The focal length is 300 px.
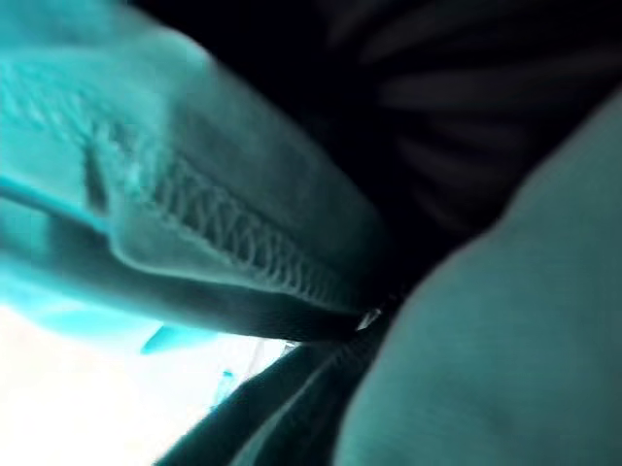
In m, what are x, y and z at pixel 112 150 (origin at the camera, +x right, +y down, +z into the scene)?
(-0.040, -0.020, 0.059)

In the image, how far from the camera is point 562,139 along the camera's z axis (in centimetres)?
5.2

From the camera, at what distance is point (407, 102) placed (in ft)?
0.217

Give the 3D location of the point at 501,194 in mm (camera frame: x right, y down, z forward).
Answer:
(39, -12, 64)

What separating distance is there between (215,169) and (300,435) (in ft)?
0.181

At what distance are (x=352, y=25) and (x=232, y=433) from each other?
85mm

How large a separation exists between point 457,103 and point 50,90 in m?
0.079

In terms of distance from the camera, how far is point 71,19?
56 mm

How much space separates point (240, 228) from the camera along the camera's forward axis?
0.214 feet

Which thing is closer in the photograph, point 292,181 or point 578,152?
point 578,152

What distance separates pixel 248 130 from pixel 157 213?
0.083 ft

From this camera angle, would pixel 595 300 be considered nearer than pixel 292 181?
Yes

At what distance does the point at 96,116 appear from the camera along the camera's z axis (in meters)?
0.058

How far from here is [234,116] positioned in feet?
0.207

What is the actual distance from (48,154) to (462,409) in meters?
0.088

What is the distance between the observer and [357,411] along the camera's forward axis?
0.053 metres

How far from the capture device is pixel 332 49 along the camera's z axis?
6.4 centimetres

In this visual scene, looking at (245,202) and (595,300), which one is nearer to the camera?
(595,300)

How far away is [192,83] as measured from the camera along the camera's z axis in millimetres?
60

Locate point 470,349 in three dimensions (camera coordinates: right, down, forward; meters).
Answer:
(0.025, 0.016, 0.050)
